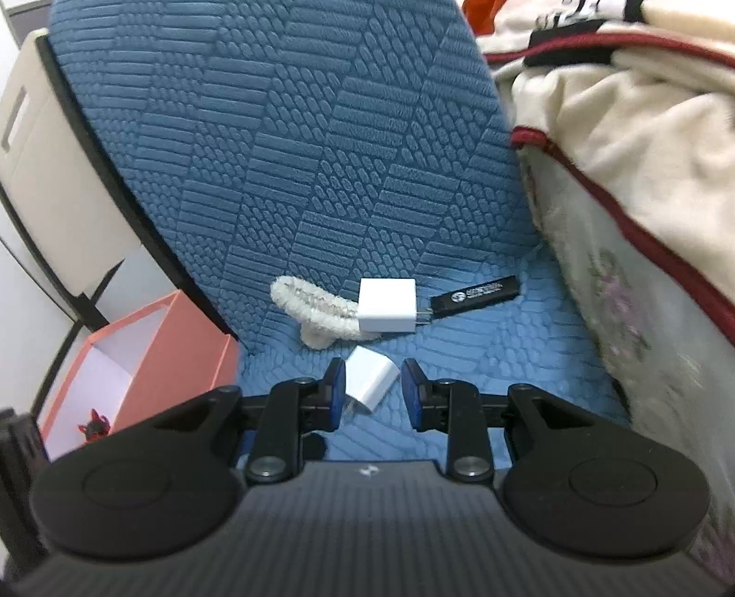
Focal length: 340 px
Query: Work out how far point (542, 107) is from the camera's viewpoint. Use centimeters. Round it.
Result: 18 cm
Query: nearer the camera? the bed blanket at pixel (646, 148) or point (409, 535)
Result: point (409, 535)
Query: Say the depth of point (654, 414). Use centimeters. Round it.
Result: 13 cm
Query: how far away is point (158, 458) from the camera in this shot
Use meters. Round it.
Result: 0.05 m
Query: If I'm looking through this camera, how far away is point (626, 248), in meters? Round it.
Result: 0.15 m
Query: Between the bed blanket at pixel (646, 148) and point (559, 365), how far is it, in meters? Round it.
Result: 0.16 m
